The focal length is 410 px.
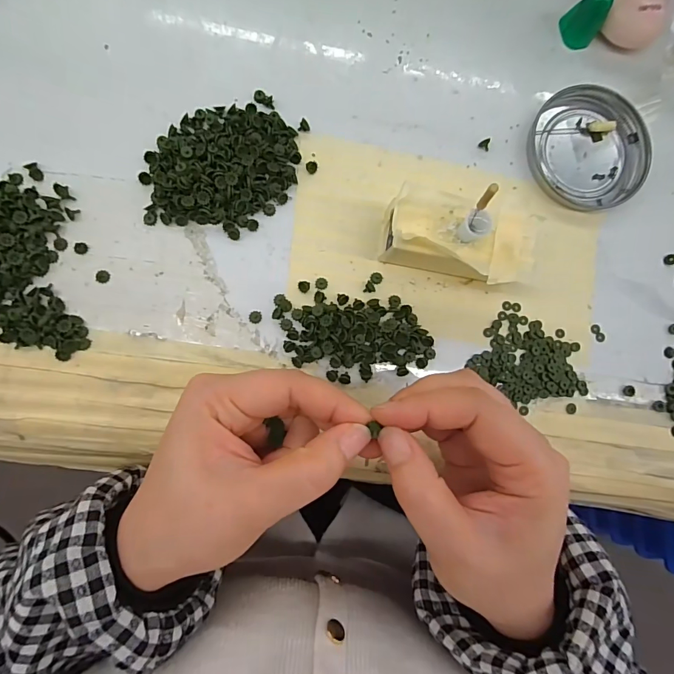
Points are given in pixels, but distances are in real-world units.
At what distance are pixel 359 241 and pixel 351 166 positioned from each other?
4.8 cm

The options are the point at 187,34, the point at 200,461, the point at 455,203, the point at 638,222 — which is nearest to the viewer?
the point at 200,461

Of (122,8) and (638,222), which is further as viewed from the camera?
(638,222)

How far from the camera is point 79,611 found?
156 mm

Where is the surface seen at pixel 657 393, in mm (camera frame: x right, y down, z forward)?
(205, 36, 265)

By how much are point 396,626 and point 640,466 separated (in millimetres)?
177

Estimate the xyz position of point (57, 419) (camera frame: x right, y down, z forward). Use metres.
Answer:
(-0.148, 0.044, 0.218)

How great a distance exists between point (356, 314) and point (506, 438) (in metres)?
0.109

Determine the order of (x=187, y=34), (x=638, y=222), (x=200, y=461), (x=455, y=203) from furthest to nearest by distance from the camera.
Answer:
1. (x=638, y=222)
2. (x=187, y=34)
3. (x=455, y=203)
4. (x=200, y=461)

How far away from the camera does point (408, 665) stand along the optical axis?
0.687ft

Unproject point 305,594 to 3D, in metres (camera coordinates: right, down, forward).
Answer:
(-0.018, 0.144, 0.232)

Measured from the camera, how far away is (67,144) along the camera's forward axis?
0.773ft

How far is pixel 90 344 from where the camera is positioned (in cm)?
22.6

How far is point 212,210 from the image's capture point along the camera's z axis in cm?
23.3

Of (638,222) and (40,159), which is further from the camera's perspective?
(638,222)

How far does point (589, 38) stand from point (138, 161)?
0.984ft

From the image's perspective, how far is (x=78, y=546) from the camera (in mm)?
166

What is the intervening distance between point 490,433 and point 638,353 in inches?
6.56

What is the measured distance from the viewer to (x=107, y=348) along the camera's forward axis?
8.96 inches

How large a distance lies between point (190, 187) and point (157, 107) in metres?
0.058

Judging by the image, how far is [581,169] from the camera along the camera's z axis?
27.1cm

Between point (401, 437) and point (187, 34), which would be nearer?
point (401, 437)

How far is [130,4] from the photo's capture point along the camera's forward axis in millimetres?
246
